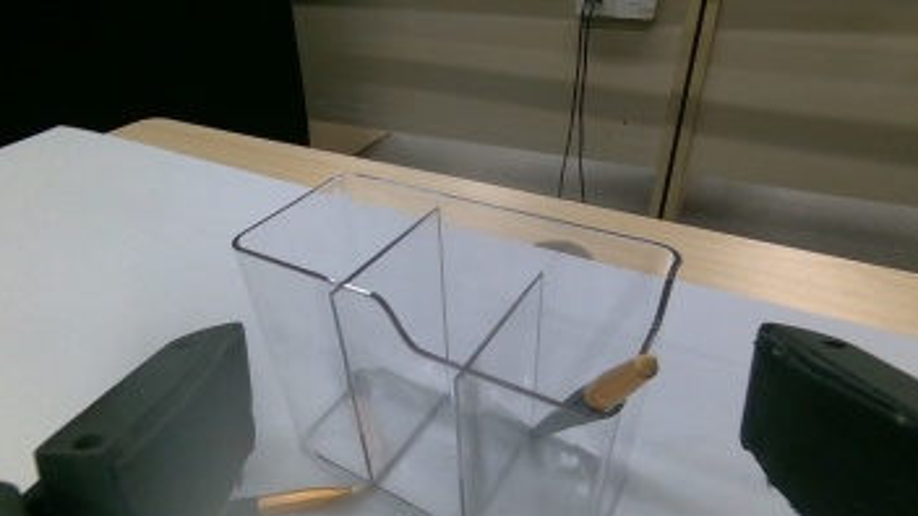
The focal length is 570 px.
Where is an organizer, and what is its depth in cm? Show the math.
Position in the image: (447, 308)
Opposite edges: (397, 498), (468, 202)
Apparent span = √((468 − 397)² + (498 − 202)²) = 304 px
Real span ≈ 11.2 cm
Depth = focal length × real span / apparent span = 570 × 11.2 / 304 = 21.0 cm
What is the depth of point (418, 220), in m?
0.209
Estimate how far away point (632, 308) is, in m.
0.181
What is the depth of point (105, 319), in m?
0.319
